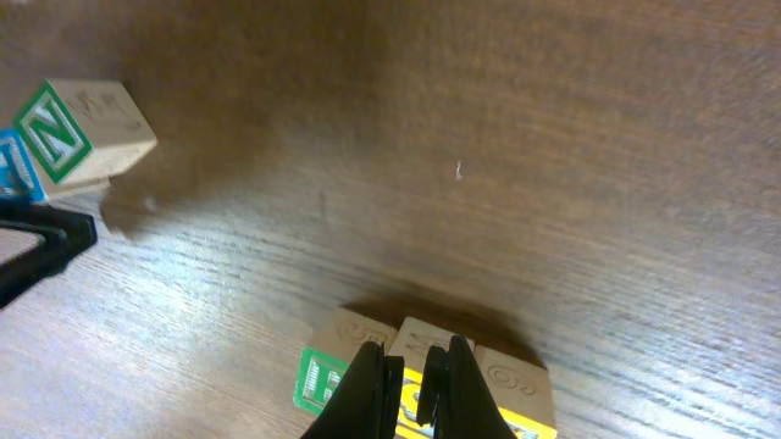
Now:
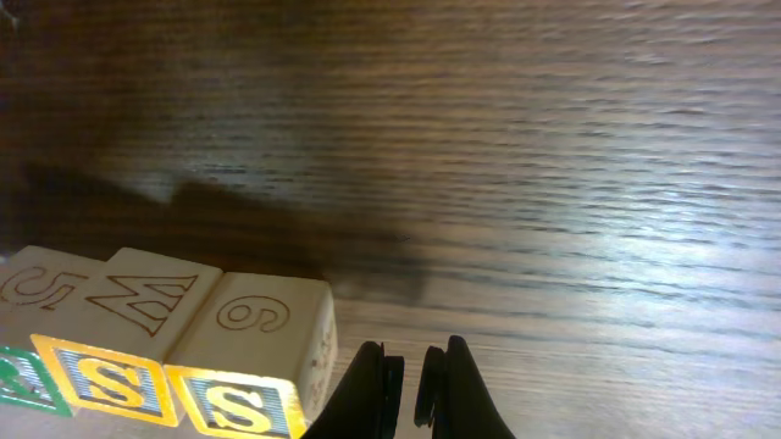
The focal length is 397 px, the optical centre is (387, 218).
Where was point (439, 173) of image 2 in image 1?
[665, 325]
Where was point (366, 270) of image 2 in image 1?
[582, 370]
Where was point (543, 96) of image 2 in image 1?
[748, 304]
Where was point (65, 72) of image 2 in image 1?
[465, 205]
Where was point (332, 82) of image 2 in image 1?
[626, 259]
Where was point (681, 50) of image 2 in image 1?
out of view
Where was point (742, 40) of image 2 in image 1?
out of view
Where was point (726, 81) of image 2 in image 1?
out of view
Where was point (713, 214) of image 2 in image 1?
out of view
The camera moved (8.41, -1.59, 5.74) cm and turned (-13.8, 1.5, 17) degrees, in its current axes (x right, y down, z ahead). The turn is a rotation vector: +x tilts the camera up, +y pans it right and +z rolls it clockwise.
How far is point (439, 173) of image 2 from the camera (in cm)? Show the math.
Same point in image 1: (665, 325)
Lens distortion: small
Corrected for the turn = (665, 325) rotated by (13.8, -1.5, -17) degrees = (652, 146)
Parallax in x = 652 − 439 = 213 px
Pixels from centre = 652 − 387 = 265 px
Depth = (focal length × move right − pixels from centre × move ahead) / parallax = (397 × 8.41 − 265 × 5.74) / 213 = (3338.77 − 1521.1) / 213 = 1817.67 / 213 = 8.5 cm
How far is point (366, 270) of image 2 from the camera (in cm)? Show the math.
Same point in image 1: (582, 370)
Lens distortion: small
Corrected for the turn = (582, 370) rotated by (13.8, -1.5, -17) degrees = (582, 211)
Parallax in x = 582 − 366 = 216 px
Pixels from centre = 582 − 387 = 195 px
Depth = (focal length × move right − pixels from centre × move ahead) / parallax = (397 × 8.41 − 195 × 5.74) / 216 = (3338.77 − 1119.3) / 216 = 2219.47 / 216 = 10.3 cm
